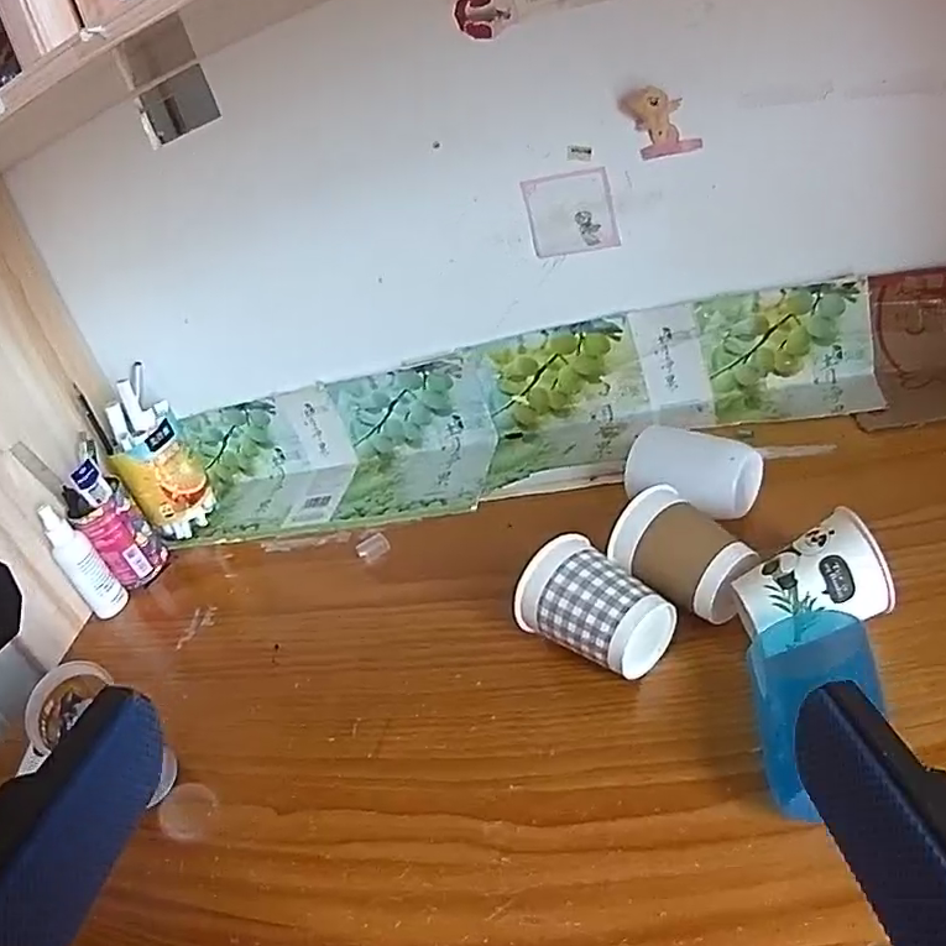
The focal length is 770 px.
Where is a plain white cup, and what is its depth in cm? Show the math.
Location: (720, 474)
Edge pixels: (630, 454), (759, 488)
Size in the image = √((759 - 630)² + (488 - 454)²) = 133 px
Actual size ≈ 10.0 cm
Distance from the camera = focal length × actual size / size in the image = 770 × 10.0 / 133 = 57.9 cm
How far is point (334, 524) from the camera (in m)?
0.722
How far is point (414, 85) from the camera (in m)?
0.563
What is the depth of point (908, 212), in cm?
53.7
